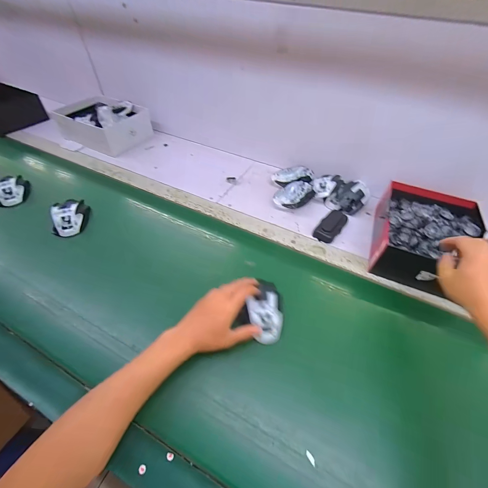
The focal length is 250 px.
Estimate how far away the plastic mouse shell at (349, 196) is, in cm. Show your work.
Opposite edges: (361, 181), (332, 210)
Physical size ≈ 10.8 cm
Apparent size = sqrt((361 - 332)^2 + (210 - 181)^2) = 41 px
Distance = focal length * physical size / apparent size = 250 * 10.8 / 41 = 65.9 cm
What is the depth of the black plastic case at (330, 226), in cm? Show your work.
Opposite edges: (342, 212), (319, 241)
Physical size ≈ 9.0 cm
Apparent size = sqrt((342 - 319)^2 + (241 - 212)^2) = 37 px
Distance = focal length * physical size / apparent size = 250 * 9.0 / 37 = 60.8 cm
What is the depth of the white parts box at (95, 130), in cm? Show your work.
Opposite edges: (59, 108), (148, 140)
Physical size ≈ 31.6 cm
Apparent size = sqrt((148 - 59)^2 + (140 - 108)^2) = 95 px
Distance = focal length * physical size / apparent size = 250 * 31.6 / 95 = 83.2 cm
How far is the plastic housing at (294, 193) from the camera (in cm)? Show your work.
Opposite edges: (276, 205), (312, 186)
Physical size ≈ 10.8 cm
Apparent size = sqrt((312 - 276)^2 + (205 - 186)^2) = 41 px
Distance = focal length * physical size / apparent size = 250 * 10.8 / 41 = 65.9 cm
